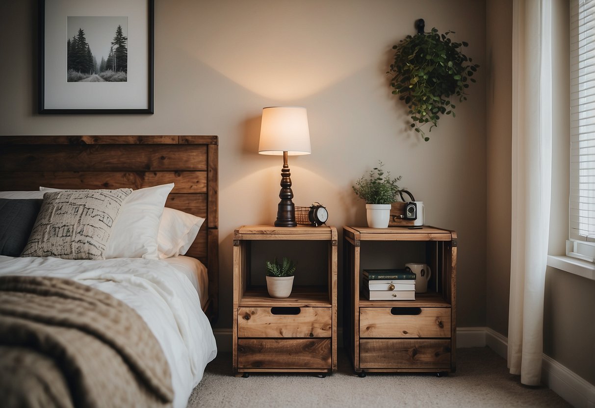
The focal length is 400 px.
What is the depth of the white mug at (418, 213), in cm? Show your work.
Edges: (420, 201), (418, 226)
Actual size ≈ 15.1 cm
Size in the image = sqrt((420 - 418)^2 + (226 - 201)^2) = 25 px
Distance from the camera = focal length * actual size / size in the image = 400 * 15.1 / 25 = 241.6 cm
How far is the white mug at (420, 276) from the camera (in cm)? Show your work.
Edges: (412, 262), (425, 292)
Actual size ≈ 19.7 cm
Size in the image = sqrt((425 - 412)^2 + (292 - 262)^2) = 33 px
Distance from the camera = focal length * actual size / size in the image = 400 * 19.7 / 33 = 238.8 cm
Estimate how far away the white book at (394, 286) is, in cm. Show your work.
Edges: (368, 287), (415, 287)
Actual size ≈ 26.6 cm
Size in the image = 415 - 368 = 47 px
Distance from the camera = focal length * actual size / size in the image = 400 * 26.6 / 47 = 226.4 cm
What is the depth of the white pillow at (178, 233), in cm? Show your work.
Edges: (177, 209), (161, 258)
Actual size ≈ 30.9 cm
Size in the image = sqrt((177 - 161)^2 + (258 - 209)^2) = 52 px
Distance from the camera = focal length * actual size / size in the image = 400 * 30.9 / 52 = 237.7 cm
